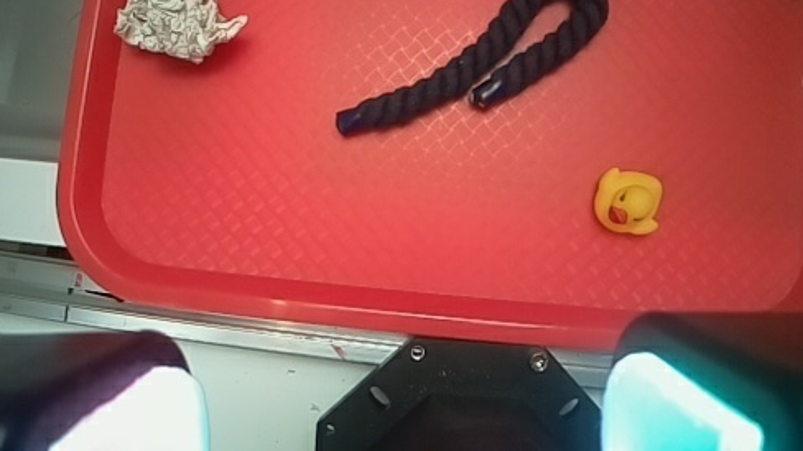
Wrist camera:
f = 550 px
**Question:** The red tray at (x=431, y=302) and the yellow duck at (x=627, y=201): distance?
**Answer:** 110mm

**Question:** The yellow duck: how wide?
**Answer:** 32mm wide.

